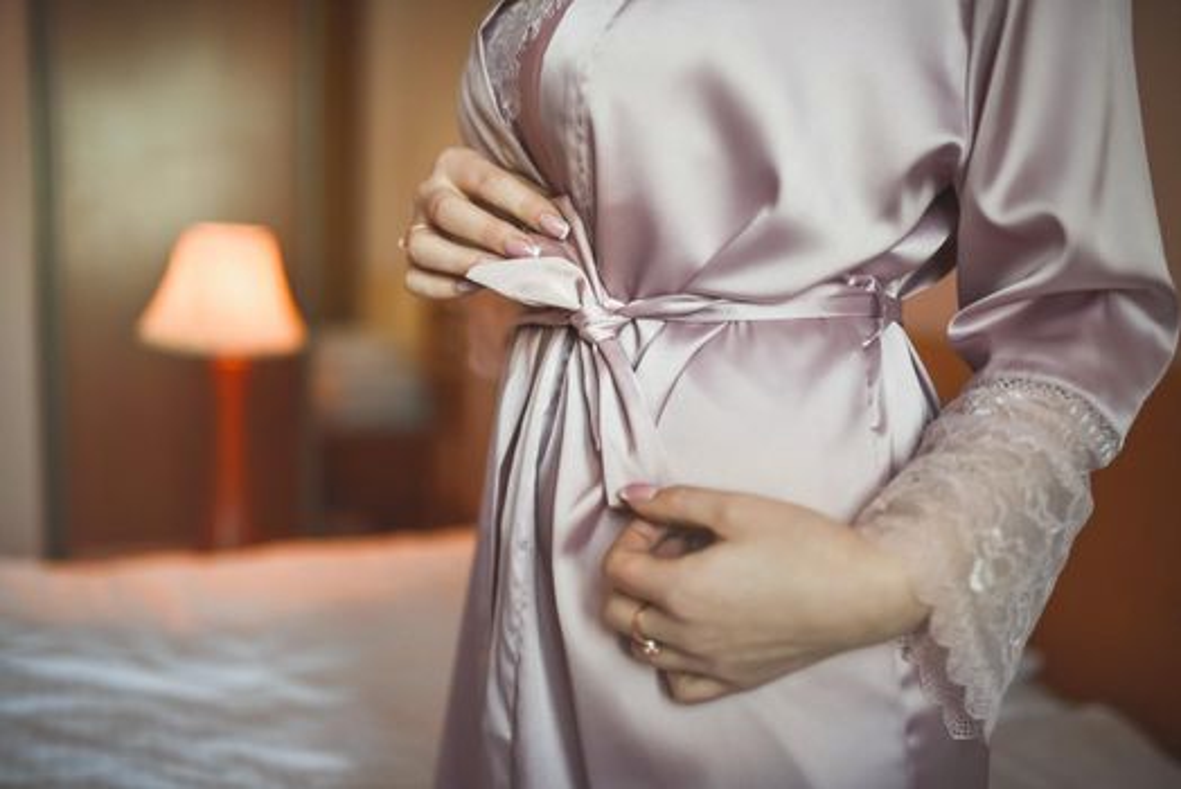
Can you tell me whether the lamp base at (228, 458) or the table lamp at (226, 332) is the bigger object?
the table lamp

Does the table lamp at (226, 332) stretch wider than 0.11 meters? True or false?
true

